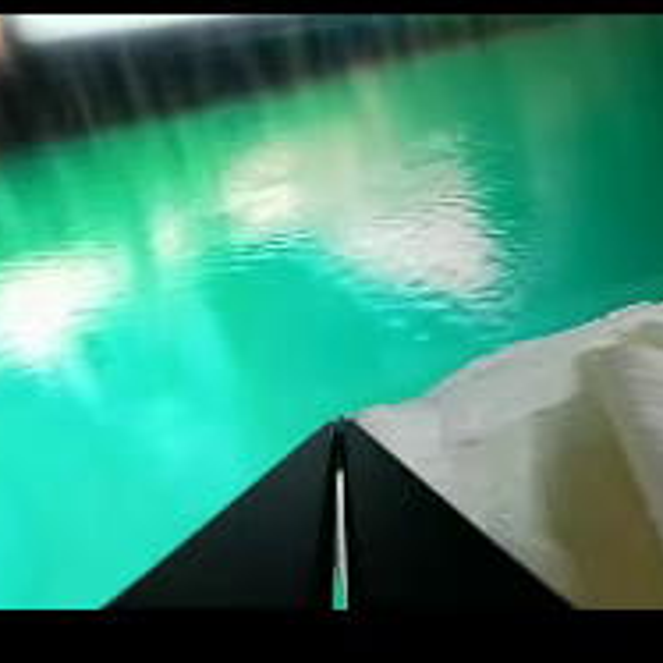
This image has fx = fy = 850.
### Order the spot at pixel (296, 395) and the spot at pixel (622, 274) by distance to the camera: which is closest?
The spot at pixel (296, 395).

### Order the spot at pixel (643, 164) and the spot at pixel (76, 235) by distance to the camera: which is closest?
The spot at pixel (76, 235).

### Order the spot at pixel (157, 150) and the spot at pixel (515, 157) by distance to the camera: which is closest?
The spot at pixel (157, 150).

### Is the spot at pixel (278, 232) in excess of 76 cm from the lens? (yes/no)
No.

### How far would I have to move to get from the spot at pixel (296, 395) to the spot at pixel (76, 235) in a straight line?
About 10.6 cm.

